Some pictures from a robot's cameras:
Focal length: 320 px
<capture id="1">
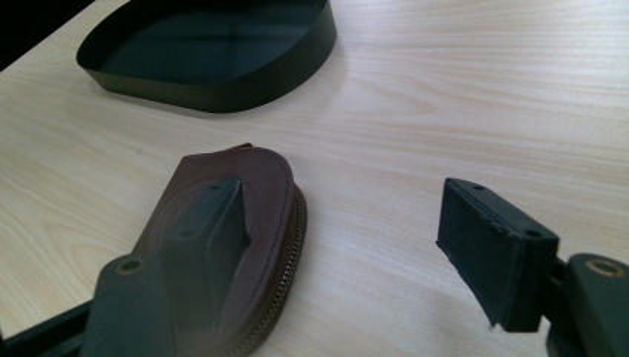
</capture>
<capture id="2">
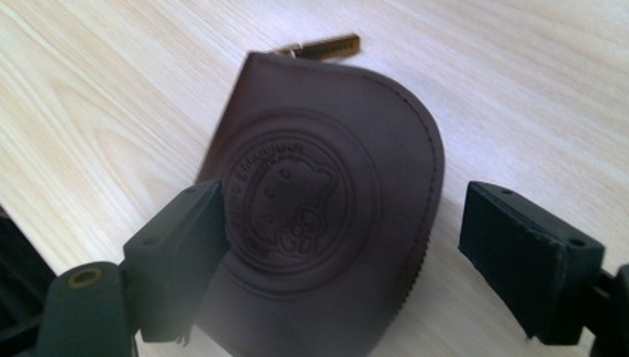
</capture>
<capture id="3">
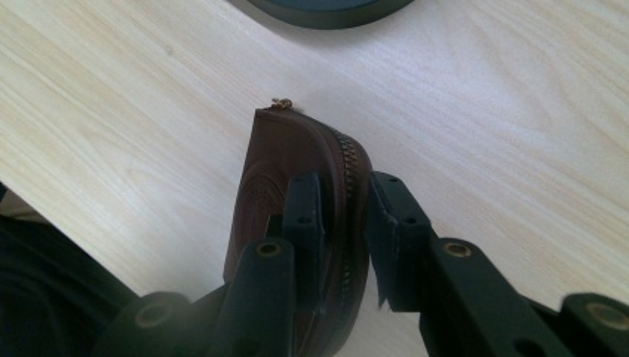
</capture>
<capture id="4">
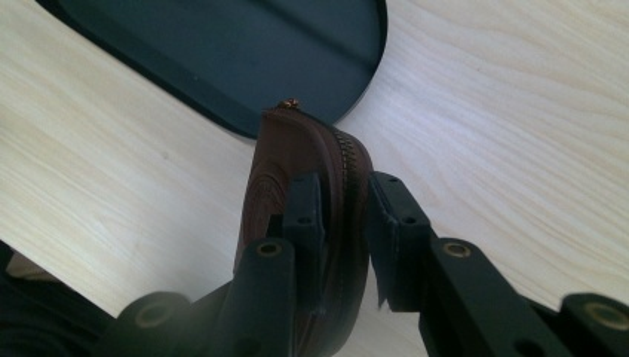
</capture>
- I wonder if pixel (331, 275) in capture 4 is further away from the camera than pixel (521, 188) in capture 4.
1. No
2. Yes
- 1.
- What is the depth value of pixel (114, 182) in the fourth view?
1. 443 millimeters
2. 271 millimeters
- 2.
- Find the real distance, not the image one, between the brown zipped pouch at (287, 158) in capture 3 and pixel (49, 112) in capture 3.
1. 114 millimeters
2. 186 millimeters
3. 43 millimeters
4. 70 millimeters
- 2.
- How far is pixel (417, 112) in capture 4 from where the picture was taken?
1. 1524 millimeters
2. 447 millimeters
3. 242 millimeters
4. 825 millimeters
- 3.
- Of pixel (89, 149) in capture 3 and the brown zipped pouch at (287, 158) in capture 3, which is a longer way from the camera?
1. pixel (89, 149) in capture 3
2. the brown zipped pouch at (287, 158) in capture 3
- 1.
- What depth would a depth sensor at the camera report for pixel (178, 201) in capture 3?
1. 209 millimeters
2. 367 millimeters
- 1.
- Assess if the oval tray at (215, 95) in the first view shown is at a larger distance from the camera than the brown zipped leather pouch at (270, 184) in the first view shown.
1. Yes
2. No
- 1.
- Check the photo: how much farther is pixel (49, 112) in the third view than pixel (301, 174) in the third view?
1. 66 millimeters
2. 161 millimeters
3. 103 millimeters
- 3.
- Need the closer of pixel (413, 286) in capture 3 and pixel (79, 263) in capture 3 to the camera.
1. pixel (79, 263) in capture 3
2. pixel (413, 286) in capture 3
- 2.
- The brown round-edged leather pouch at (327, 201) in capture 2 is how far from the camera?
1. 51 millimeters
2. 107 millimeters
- 2.
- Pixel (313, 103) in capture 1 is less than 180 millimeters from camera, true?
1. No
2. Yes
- 1.
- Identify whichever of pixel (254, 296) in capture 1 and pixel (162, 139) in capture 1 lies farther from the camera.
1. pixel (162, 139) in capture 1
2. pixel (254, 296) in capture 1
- 1.
